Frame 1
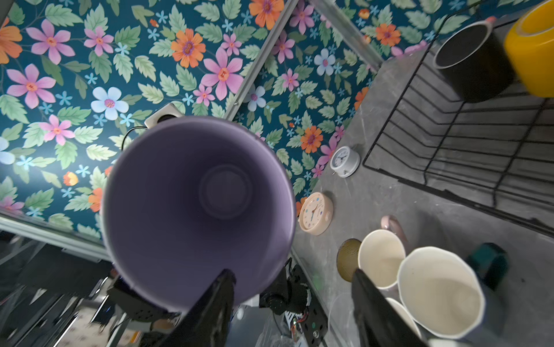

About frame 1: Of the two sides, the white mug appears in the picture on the right.
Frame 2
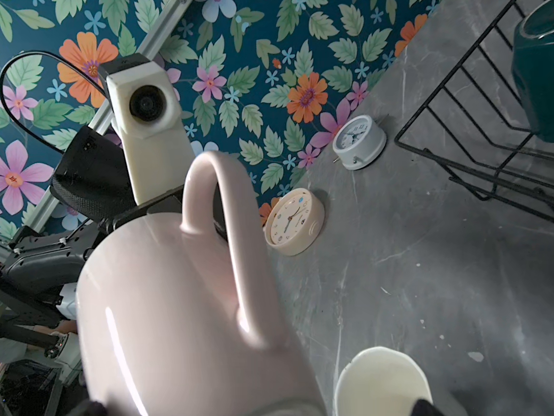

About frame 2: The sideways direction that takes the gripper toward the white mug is right.
